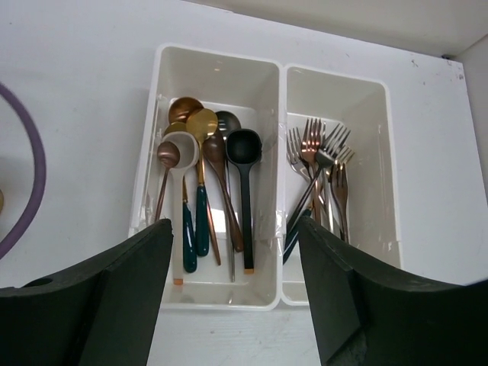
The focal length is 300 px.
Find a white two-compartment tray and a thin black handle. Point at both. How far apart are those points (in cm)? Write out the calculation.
White two-compartment tray: pixel (273, 97), depth: about 35.1 cm
Thin black handle: pixel (245, 169), depth: about 36.8 cm
Offset across the image: about 9.0 cm
Depth offset = 36.8 - 35.1 = 1.7 cm
Straight-line distance = sqrt(offset across the image^2 + depth offset^2) = sqrt(9.0^2 + 1.7^2) = 9.2 cm
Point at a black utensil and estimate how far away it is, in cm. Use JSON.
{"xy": [242, 144], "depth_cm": 37.6}
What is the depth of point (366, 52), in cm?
50.8
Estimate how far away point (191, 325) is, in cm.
34.4
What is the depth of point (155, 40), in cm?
42.4
